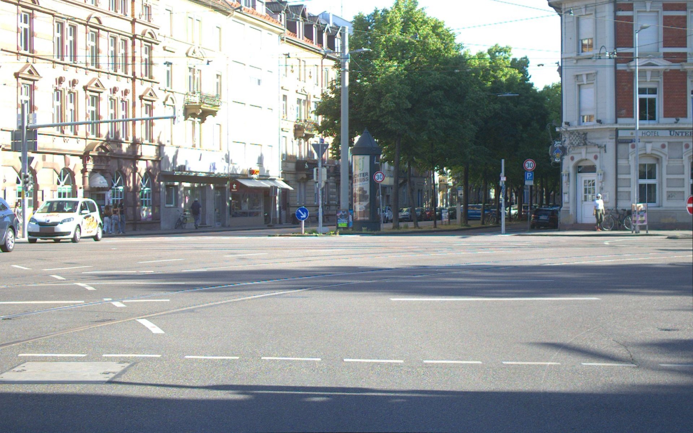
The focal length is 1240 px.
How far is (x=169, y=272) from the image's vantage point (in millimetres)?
22377

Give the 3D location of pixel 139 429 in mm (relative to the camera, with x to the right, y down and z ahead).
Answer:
(-1284, 1357, 7752)

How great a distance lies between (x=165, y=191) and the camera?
76.2 m

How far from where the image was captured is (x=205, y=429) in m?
7.79

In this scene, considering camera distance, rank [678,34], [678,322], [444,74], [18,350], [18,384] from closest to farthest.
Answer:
[18,384] < [18,350] < [678,322] < [678,34] < [444,74]

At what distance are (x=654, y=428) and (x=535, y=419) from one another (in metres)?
0.78

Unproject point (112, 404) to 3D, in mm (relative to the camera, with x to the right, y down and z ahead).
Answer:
(-1591, 1312, 8496)

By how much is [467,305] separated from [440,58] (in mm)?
53040

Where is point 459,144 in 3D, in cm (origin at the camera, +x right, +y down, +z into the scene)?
(728, -423, 7793)

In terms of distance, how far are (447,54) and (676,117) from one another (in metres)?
16.7

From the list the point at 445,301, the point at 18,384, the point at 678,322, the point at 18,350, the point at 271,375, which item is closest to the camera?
the point at 18,384

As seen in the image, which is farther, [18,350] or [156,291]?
[156,291]

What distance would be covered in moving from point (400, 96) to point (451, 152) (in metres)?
14.3

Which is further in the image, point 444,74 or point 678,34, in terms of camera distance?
point 444,74

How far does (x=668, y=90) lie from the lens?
5759 cm

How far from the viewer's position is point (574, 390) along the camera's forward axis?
374 inches

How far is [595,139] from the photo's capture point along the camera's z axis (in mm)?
58474

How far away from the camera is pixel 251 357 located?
11.0m

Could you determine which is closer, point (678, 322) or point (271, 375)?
point (271, 375)

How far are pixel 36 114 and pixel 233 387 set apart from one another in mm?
50688

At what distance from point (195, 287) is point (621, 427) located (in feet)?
37.5

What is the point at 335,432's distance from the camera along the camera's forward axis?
7.81 m

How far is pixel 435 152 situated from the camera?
7790 cm
